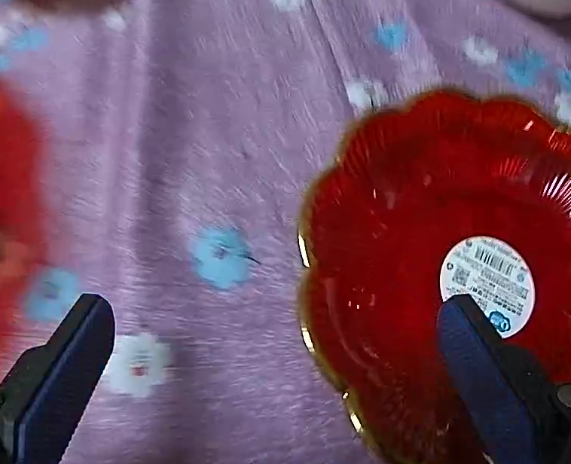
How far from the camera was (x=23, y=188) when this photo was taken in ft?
0.555

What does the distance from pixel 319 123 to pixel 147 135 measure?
75 millimetres

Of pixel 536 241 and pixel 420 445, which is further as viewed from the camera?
pixel 536 241

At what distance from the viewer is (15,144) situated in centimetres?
17.8

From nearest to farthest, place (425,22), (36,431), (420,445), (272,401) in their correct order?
1. (36,431)
2. (420,445)
3. (272,401)
4. (425,22)

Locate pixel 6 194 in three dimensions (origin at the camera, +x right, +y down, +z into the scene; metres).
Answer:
(-0.115, -0.012, 0.166)

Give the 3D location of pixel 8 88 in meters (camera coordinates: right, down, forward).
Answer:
(-0.138, -0.067, 0.192)

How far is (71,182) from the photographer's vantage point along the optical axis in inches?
6.83

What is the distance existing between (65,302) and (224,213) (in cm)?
6.9

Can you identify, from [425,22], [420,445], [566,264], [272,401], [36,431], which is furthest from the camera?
[425,22]

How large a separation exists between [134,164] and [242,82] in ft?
0.215

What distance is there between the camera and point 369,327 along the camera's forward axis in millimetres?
151

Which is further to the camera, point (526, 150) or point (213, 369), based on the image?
point (526, 150)

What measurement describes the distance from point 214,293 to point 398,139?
0.090 meters

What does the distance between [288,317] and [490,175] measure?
106 mm

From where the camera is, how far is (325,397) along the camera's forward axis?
149mm

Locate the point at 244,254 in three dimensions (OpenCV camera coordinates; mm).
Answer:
(-15, 8, 169)

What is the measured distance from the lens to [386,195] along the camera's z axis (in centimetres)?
17.3

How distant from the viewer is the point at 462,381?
0.101 m

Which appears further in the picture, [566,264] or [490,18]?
[490,18]

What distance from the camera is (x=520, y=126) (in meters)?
0.181

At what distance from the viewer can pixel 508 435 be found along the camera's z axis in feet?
0.253

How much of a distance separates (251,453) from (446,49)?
21.7 centimetres
